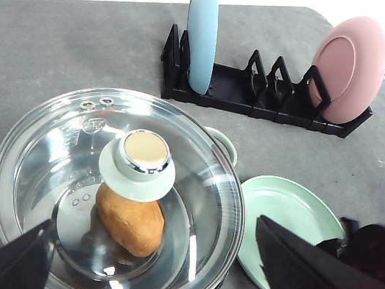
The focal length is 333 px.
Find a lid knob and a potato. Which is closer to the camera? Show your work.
Lid knob: pixel (136, 164), depth ≈ 27.5 cm
Potato: pixel (130, 220), depth ≈ 34.6 cm
Compare the depths: 27.5 < 34.6
Closer to the camera: lid knob
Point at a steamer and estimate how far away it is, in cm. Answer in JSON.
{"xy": [115, 212], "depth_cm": 35.0}
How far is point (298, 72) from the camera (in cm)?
82.6
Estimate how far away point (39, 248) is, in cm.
10.8
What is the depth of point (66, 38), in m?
0.649
